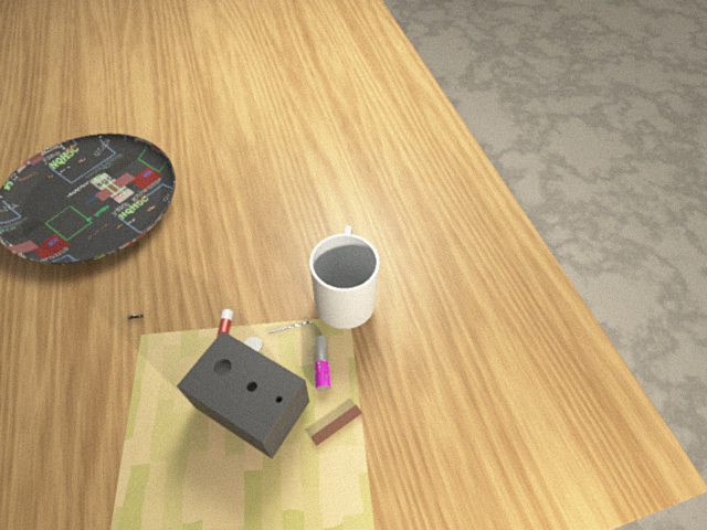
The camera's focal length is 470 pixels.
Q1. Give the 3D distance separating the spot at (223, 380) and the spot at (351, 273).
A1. 23 cm

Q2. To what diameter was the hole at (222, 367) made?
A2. 2 cm

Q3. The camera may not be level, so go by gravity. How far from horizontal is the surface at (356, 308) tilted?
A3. 90°

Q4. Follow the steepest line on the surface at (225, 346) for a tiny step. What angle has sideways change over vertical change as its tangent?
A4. 90°

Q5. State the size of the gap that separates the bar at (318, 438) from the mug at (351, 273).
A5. 10 cm

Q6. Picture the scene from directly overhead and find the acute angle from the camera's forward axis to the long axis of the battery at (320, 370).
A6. 6°

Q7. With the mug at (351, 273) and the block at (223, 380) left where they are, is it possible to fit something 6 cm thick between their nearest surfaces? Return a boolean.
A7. true

